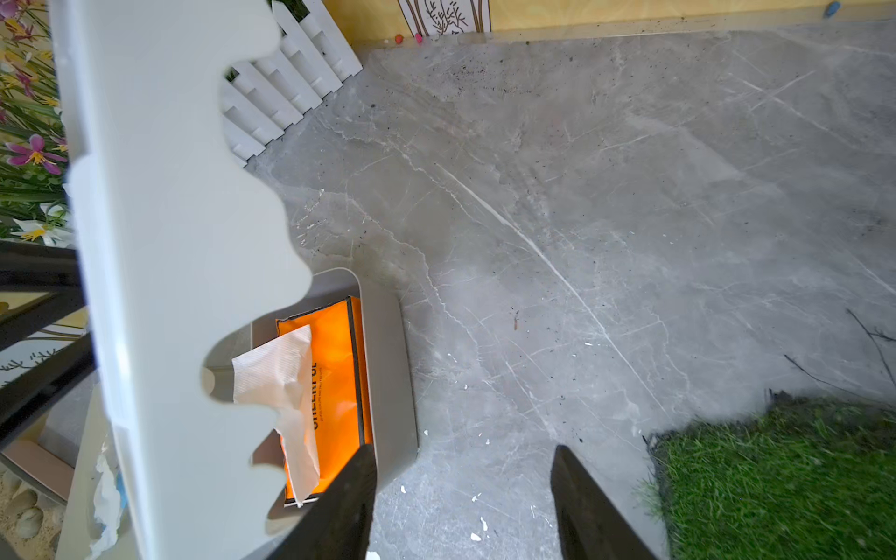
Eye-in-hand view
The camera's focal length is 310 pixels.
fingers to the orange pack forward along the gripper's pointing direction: 5.3 in.
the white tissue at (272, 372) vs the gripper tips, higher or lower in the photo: Higher.
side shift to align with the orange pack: 4.0 in left.
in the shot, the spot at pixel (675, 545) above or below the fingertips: Below.
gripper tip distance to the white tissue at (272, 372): 8.9 in.
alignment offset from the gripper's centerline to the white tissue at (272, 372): 6.1 in left and 3.6 in down.
